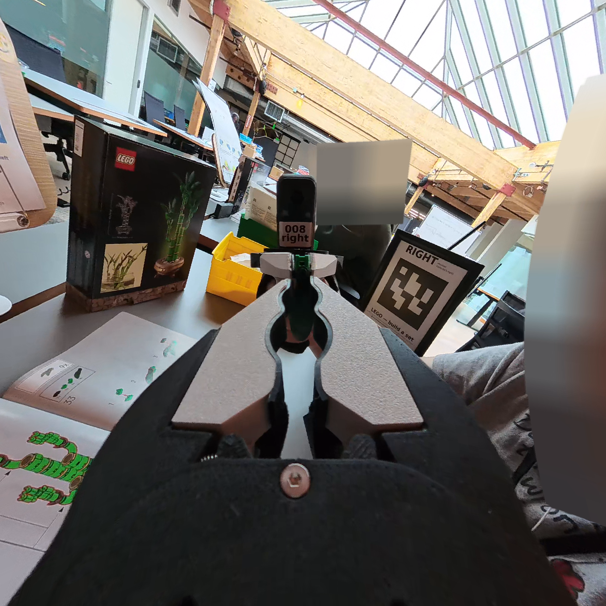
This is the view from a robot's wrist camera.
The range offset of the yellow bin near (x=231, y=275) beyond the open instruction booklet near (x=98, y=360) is 23.6 cm.
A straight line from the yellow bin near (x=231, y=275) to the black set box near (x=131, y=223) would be 22.6 cm long.
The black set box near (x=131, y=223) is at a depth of 37.9 cm.
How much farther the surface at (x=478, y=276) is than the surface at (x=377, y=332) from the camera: 49.8 cm.
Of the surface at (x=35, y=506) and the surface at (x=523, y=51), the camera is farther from the surface at (x=523, y=51).
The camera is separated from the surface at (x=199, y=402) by 6.9 cm.
